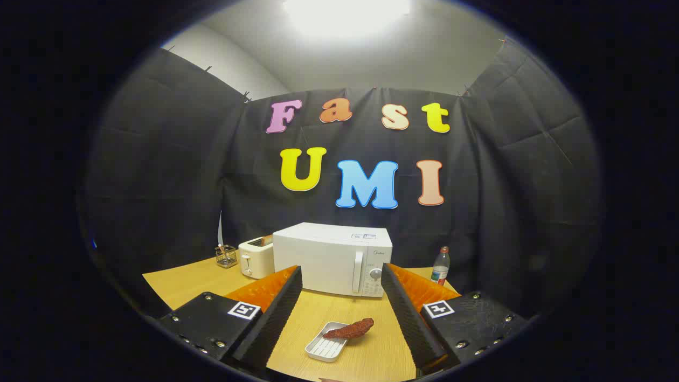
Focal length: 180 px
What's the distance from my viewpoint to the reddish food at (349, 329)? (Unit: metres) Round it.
about 0.27 metres
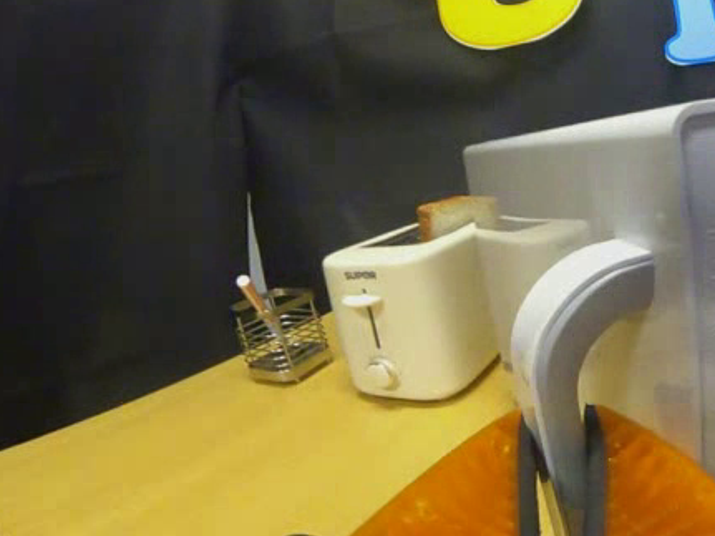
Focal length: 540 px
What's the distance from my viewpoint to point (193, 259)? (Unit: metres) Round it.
about 1.07 metres
